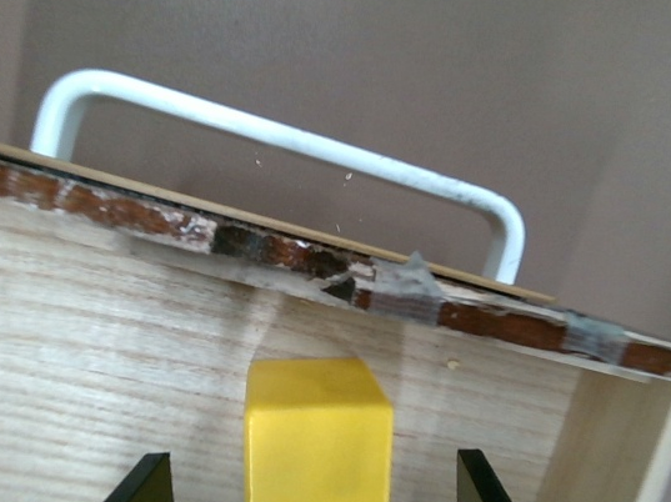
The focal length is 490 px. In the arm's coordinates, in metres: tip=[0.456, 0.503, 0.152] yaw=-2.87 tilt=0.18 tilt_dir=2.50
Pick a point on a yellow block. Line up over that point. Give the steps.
Yellow block: pixel (316, 447)
Where the gripper would land: (314, 458)
Gap right in the picture ≈ 0.000 m
Gap up in the picture ≈ 0.014 m
Picture right, in the arm's axes = (cos(yaw), sin(yaw)) = (cos(-2.87), sin(-2.87)) = (-0.963, -0.268)
Picture up, in the arm's axes = (-sin(yaw), cos(yaw)) = (0.268, -0.963)
Move = gap right × picture right + gap up × picture up = 0.000 × (-0.963, -0.268) + 0.014 × (0.268, -0.963) = (0.004, -0.013) m
Goal = tip + move = (0.456, 0.503) + (0.004, -0.013) = (0.460, 0.490) m
Length of the move = √(0.004² + (-0.013)²) = 0.014 m
Already lined up (within 0.02 m)? 0.014 < 0.02, so yes
